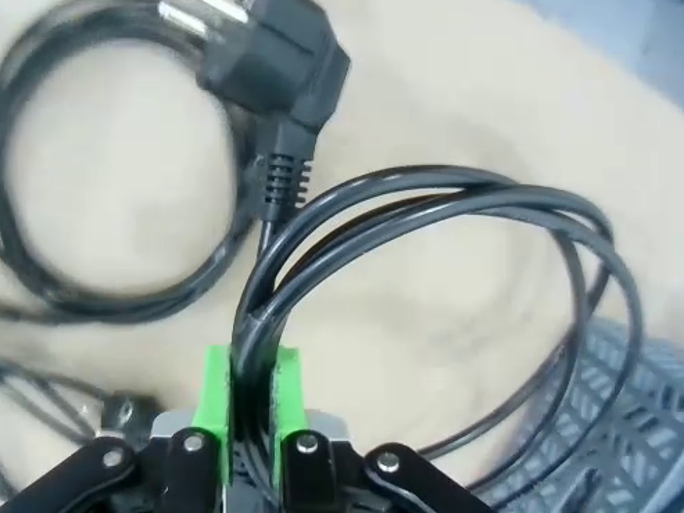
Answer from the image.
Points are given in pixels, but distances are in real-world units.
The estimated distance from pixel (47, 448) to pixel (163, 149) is 209 mm.
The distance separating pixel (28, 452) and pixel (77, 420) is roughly 78 mm.
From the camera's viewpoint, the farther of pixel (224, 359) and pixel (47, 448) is pixel (47, 448).
